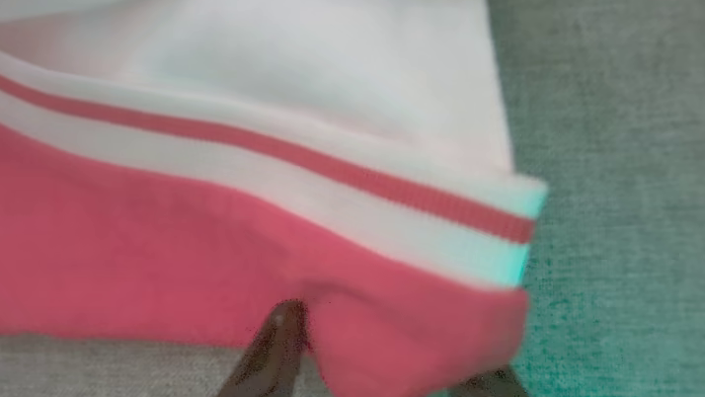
Seen from the camera, point 239,348 lies at a depth of 11 centimetres.
The segment joining point 247,171 and point 681,38 has a length of 9 centimetres.
Comparing point 79,298 and point 485,264, the more distant object is point 79,298.
From the look of it, point 247,171 is 10 centimetres from the camera.
Point 681,38 is at a depth of 10 centimetres.
Taking depth into account, point 79,298 and point 239,348 are 4 centimetres apart.
Measured in 3D, the distance from point 166,379 to point 113,193 is 4 centimetres.
The estimated depth of point 113,193 from the camera is 11 centimetres.
